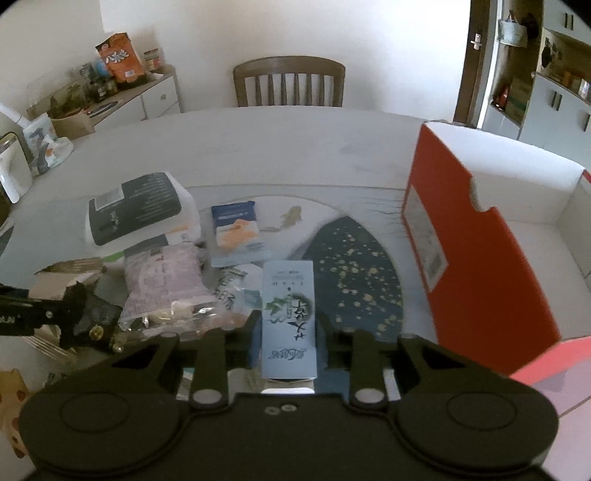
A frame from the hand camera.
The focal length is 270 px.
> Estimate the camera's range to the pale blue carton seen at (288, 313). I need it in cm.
13.8 cm
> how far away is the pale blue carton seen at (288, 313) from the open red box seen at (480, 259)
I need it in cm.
11.8 cm
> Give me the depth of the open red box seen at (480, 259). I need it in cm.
13.6 cm
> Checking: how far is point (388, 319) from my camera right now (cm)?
20.1 cm
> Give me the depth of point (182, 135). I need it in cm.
45.2 cm
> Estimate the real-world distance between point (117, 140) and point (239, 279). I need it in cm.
52.0 cm
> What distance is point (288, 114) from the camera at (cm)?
48.2 cm
